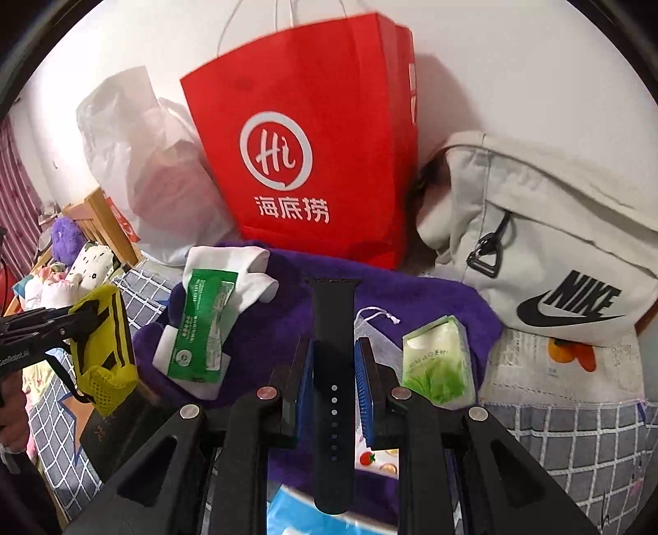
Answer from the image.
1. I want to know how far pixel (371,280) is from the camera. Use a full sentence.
The camera sees pixel (371,280) at a depth of 259 mm.
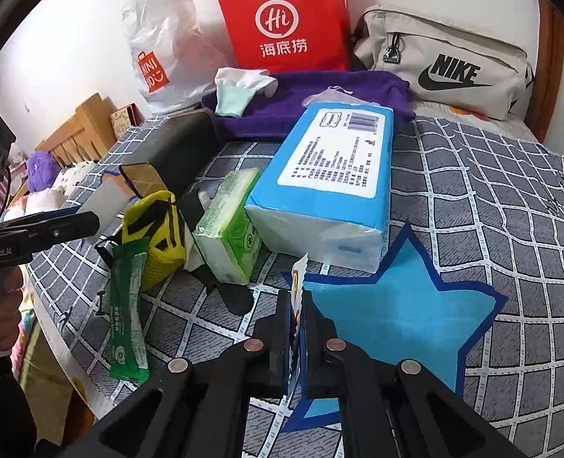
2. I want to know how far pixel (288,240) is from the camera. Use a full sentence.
The camera sees pixel (288,240) at a depth of 169 mm.
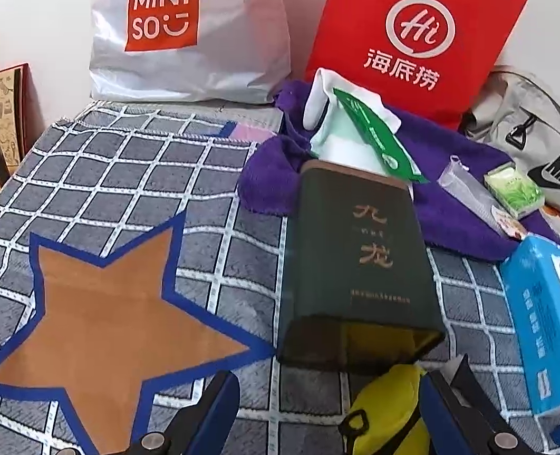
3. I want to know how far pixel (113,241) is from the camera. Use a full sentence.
The camera sees pixel (113,241) at a depth of 213 mm.
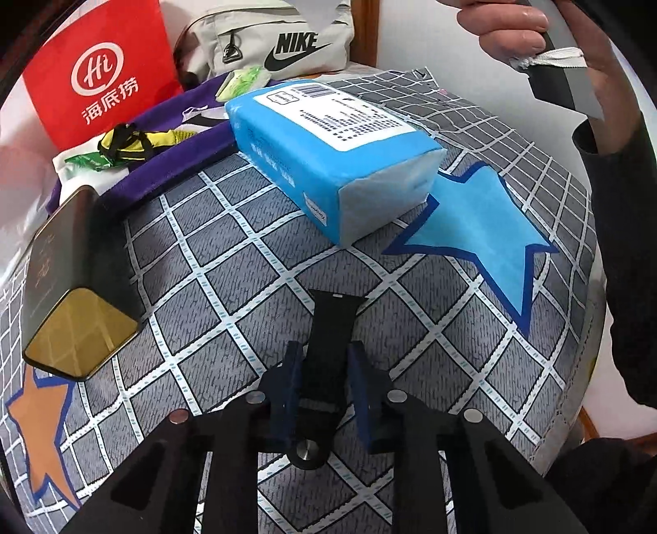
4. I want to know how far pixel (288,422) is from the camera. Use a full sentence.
The camera sees pixel (288,422) at a depth of 71 mm.
